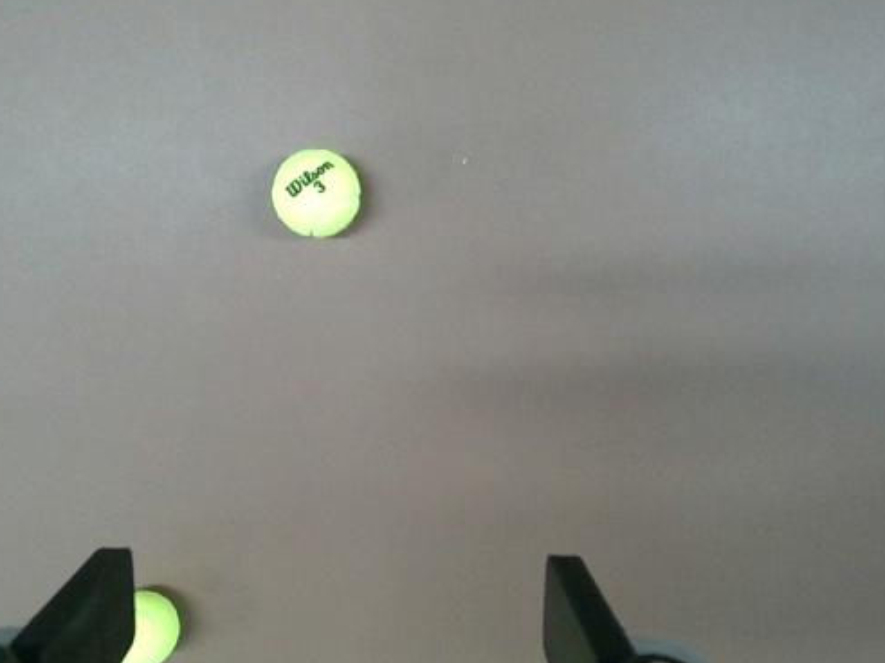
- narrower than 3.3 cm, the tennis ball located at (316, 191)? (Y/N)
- N
